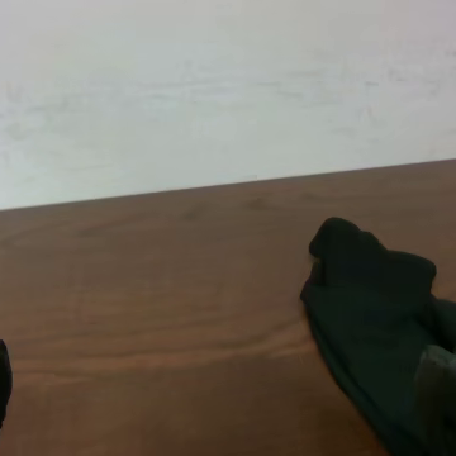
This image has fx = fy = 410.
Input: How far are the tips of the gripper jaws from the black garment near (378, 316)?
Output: From the end effector fingertips to the black garment near (378, 316) it is 0.249 m.
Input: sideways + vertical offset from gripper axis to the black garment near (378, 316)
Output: The sideways and vertical offset from the gripper's axis to the black garment near (378, 316) is 0.123 m right and 0.118 m down.
